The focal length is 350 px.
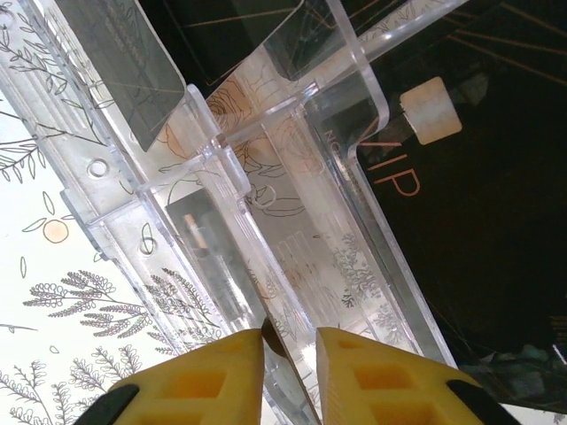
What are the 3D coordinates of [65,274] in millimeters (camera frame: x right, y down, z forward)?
(-89, 25, 138)

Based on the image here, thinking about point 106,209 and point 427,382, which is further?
point 106,209

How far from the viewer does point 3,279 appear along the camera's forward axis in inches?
5.26

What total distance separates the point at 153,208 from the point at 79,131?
41mm

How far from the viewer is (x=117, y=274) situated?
0.466 ft

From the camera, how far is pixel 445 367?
0.07 m

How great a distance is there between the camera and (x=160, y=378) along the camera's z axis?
0.214 ft

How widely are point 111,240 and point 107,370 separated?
0.183 ft

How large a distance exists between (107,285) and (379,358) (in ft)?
0.38

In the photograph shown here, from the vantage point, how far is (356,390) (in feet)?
0.20

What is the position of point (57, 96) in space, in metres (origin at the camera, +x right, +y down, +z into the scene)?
(-0.088, -0.044, 0.132)

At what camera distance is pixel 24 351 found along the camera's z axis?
0.452 ft

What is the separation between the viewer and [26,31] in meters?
0.13

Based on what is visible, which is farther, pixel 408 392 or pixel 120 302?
pixel 120 302

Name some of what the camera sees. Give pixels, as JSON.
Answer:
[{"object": "clear plastic tray", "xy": [221, 168]}]

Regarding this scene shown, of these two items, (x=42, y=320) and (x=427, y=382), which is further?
(x=42, y=320)

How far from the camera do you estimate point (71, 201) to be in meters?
0.14
